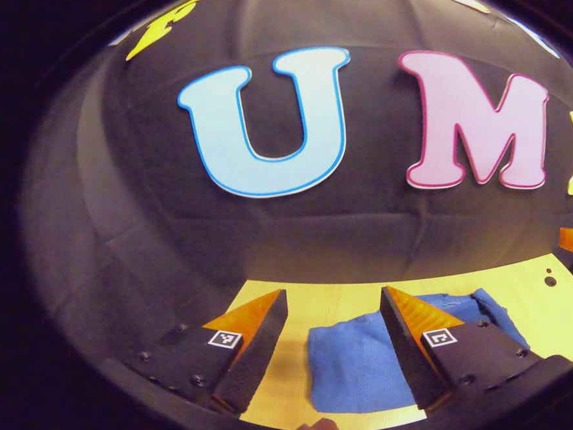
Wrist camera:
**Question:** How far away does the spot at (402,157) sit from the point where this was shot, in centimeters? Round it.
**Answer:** 26

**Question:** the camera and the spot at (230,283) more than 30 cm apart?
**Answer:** Yes

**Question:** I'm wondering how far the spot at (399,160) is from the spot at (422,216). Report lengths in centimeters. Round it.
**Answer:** 13

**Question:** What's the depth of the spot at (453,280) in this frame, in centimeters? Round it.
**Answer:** 37

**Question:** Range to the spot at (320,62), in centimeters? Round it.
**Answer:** 21

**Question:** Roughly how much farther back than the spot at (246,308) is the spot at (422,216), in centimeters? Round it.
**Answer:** 20

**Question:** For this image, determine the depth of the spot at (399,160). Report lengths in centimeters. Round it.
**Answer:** 27

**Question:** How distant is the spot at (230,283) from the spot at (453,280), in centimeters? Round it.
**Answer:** 61

